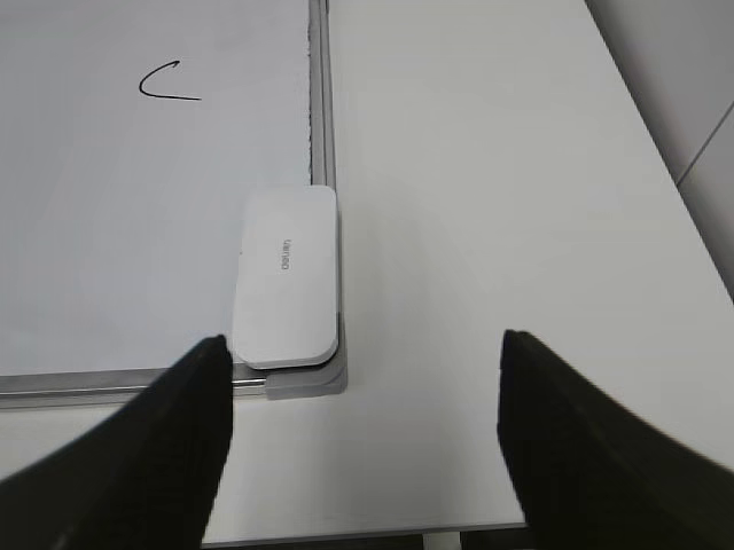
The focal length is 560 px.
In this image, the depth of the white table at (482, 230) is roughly 41 centimetres.
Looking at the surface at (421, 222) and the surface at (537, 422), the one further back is the surface at (421, 222).
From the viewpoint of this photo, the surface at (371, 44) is 53 centimetres away.
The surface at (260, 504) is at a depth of 30 centimetres.
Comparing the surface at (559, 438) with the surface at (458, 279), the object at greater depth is the surface at (458, 279).
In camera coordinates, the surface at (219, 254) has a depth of 38 centimetres.
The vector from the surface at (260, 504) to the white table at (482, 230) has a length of 23 centimetres.
